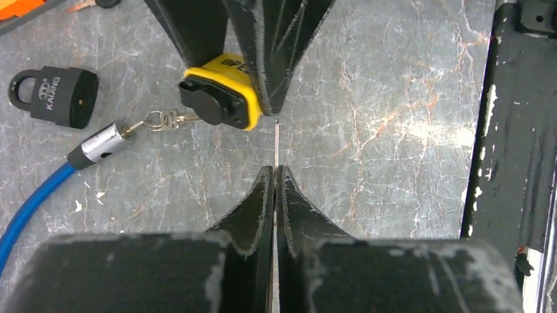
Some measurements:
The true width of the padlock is 0.050 m.
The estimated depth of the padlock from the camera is 0.301 m.
